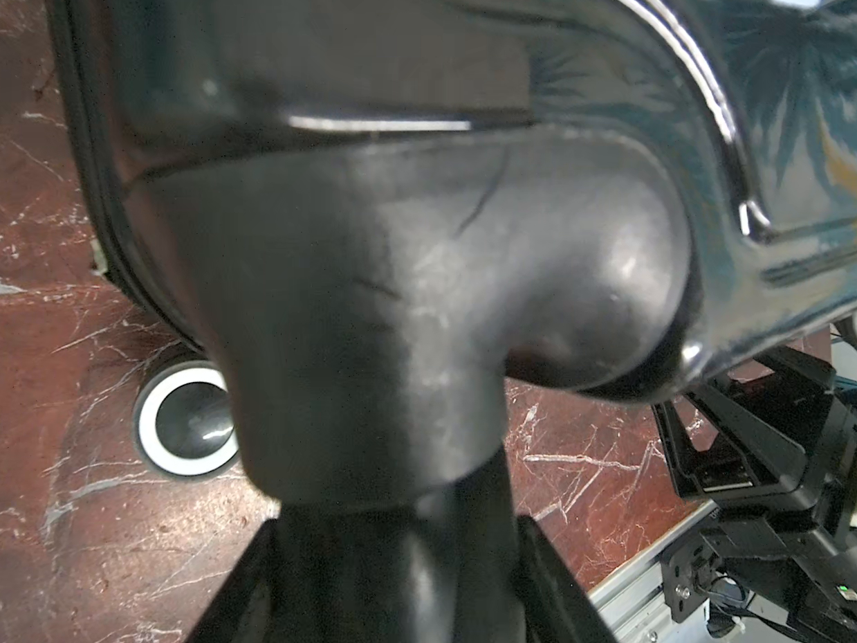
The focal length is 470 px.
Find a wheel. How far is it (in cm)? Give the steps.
Position in the image: (184, 413)
Endpoints: (170, 363), (193, 478)
Size in the image = √((193 - 170)² + (478 - 363)²) = 117 px
Physical size ≈ 5.7 cm
Distance from the camera = focal length · physical size / size in the image = 470 · 5.7 / 117 = 22.9 cm
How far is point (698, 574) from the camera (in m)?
0.471
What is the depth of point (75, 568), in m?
0.235
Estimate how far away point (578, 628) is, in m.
0.061
